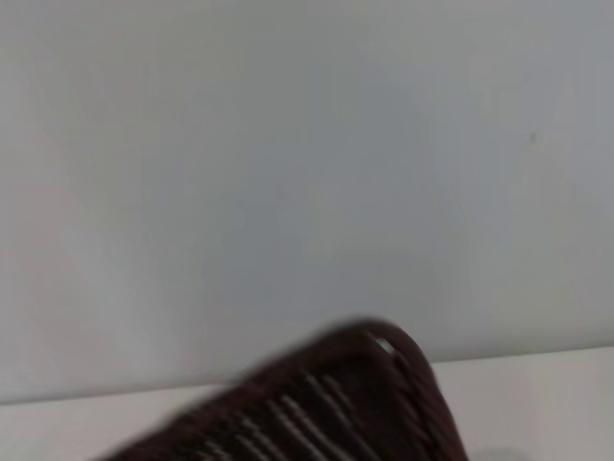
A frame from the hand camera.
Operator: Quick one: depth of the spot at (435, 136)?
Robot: About 39.4cm.
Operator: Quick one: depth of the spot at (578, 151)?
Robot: About 39.1cm.
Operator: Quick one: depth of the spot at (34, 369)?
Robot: About 56.6cm.
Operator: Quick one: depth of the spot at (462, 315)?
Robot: About 47.7cm.
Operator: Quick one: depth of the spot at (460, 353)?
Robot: About 49.6cm.
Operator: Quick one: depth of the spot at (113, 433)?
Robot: About 52.5cm.
